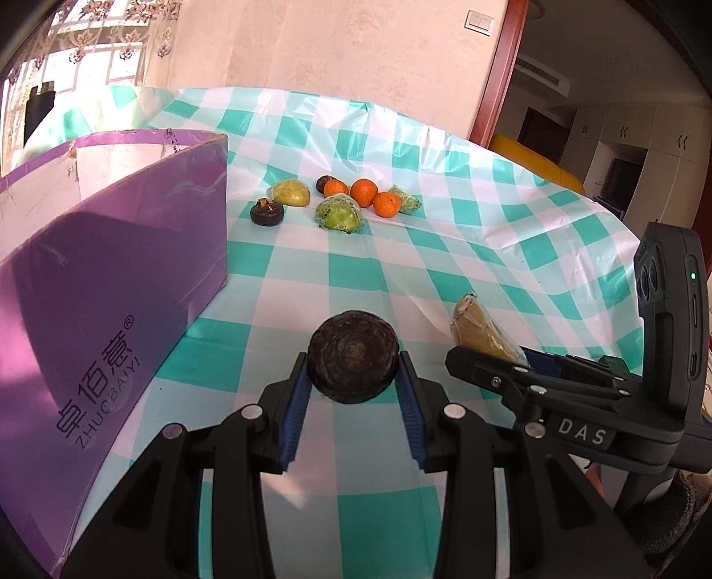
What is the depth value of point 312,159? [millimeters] It's about 445mm away.
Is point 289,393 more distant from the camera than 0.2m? no
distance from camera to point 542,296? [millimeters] 344mm or so.
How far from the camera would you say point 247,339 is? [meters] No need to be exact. Looks like 0.18m.
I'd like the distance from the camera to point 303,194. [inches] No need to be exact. 14in, roughly.
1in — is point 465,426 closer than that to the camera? no
